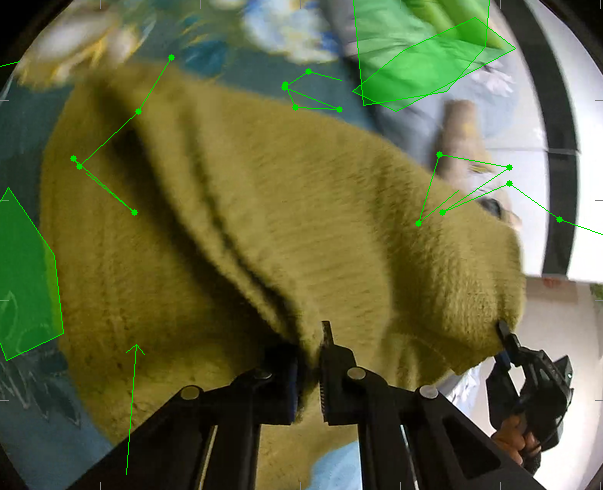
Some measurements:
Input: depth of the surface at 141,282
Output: Approx. 8.5 centimeters
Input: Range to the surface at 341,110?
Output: Approx. 19.5 centimeters
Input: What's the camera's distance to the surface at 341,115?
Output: Approx. 19.5 centimeters
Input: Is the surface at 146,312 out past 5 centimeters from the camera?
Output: Yep
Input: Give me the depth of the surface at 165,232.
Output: Approx. 9.1 centimeters
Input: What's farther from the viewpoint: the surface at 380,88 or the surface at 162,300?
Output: The surface at 380,88
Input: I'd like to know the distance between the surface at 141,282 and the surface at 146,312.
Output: Approx. 1.3 centimeters
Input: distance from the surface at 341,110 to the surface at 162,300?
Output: Approx. 20.9 centimeters
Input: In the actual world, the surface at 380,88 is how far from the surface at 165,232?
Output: Approx. 21.0 centimeters
